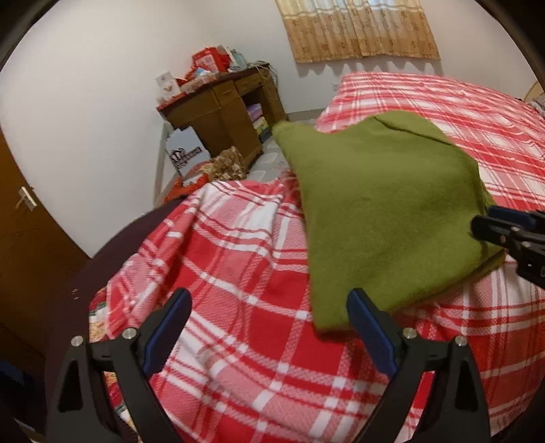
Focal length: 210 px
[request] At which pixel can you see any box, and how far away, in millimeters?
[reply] (186,154), 1580 mm
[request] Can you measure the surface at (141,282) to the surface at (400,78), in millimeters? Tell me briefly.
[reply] I get 1218 mm.
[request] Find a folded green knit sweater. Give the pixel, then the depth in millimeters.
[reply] (385,211), 124 mm
